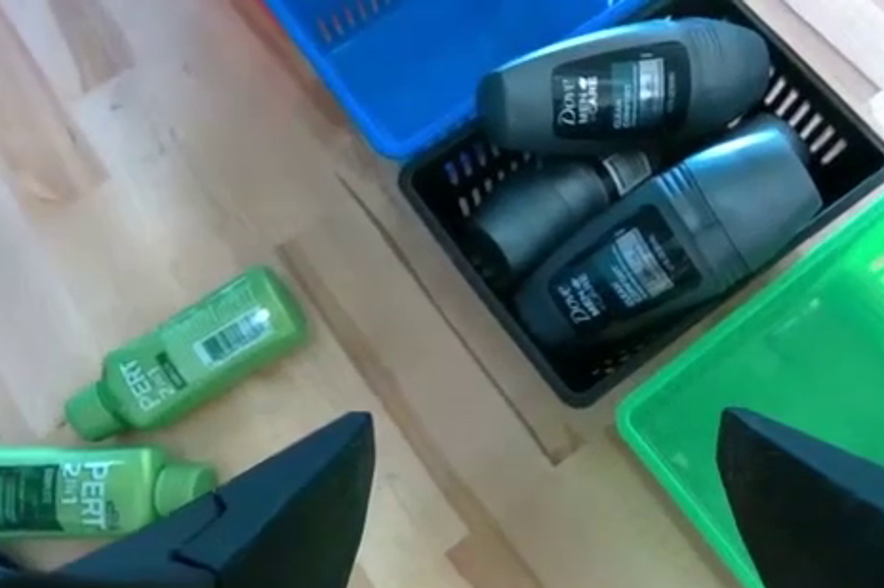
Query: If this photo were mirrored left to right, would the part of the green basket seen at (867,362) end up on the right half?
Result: no
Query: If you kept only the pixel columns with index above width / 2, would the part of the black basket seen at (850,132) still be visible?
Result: yes
